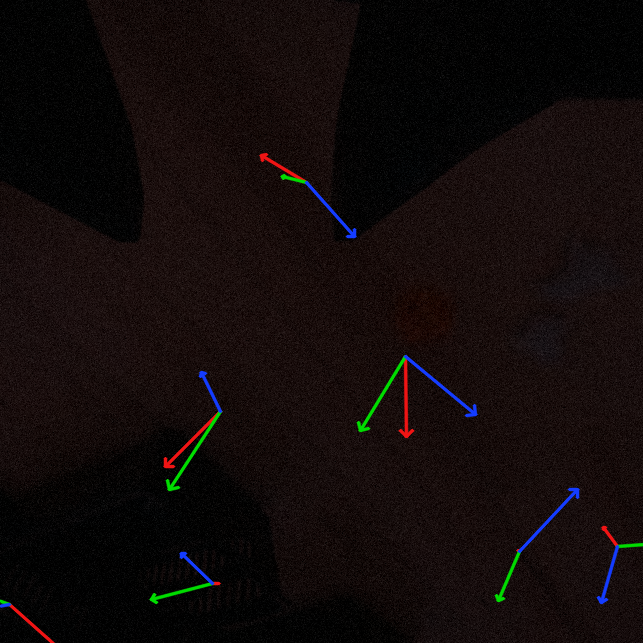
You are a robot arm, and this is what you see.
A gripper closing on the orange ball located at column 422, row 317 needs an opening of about 2.5 cm.
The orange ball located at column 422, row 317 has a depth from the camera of 24.0 cm.
